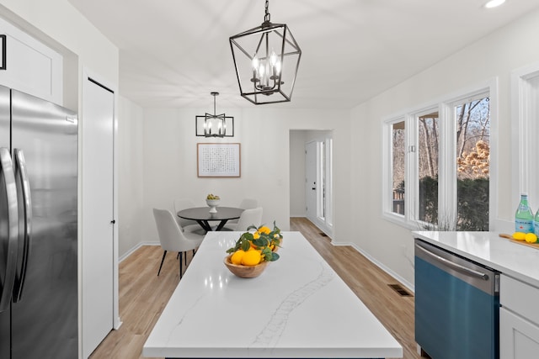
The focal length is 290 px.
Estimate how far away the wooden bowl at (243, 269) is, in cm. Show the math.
Endpoints: (224, 260), (266, 267)
True span ≈ 17.9 cm
Span in the image = sqrt((266 - 224)^2 + (267 - 260)^2) = 43 px
Depth = focal length * true span / span in the image = 290 * 17.9 / 43 = 120.7 cm
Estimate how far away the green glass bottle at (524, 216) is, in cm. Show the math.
Endpoints: (524, 193), (524, 232)
True span ≈ 25.4 cm
Span in the image = 232 - 193 = 39 px
Depth = focal length * true span / span in the image = 290 * 25.4 / 39 = 188.9 cm
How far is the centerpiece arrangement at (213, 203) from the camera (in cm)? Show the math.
Endpoints: (212, 193), (212, 213)
True span ≈ 26.8 cm
Span in the image = 213 - 193 = 20 px
Depth = focal length * true span / span in the image = 290 * 26.8 / 20 = 388.6 cm
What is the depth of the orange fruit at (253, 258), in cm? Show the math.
Endpoints: (242, 257), (262, 257)
True span ≈ 8.2 cm
Span in the image = 262 - 242 = 20 px
Depth = focal length * true span / span in the image = 290 * 8.2 / 20 = 118.9 cm
